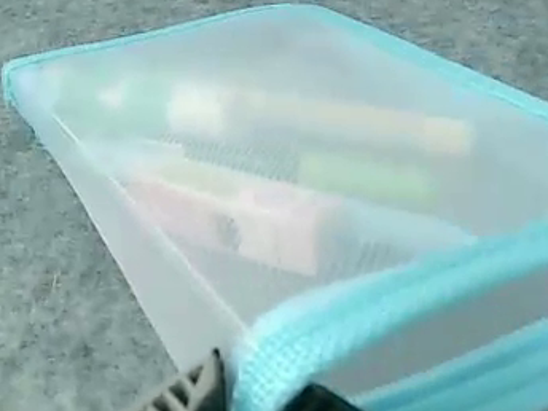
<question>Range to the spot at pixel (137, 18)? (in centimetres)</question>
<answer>32.0</answer>
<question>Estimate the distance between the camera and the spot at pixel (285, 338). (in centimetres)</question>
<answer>10.1</answer>
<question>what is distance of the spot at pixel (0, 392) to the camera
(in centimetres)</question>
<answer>20.8</answer>
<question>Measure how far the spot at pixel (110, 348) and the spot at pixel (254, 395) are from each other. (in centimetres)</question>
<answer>12.4</answer>
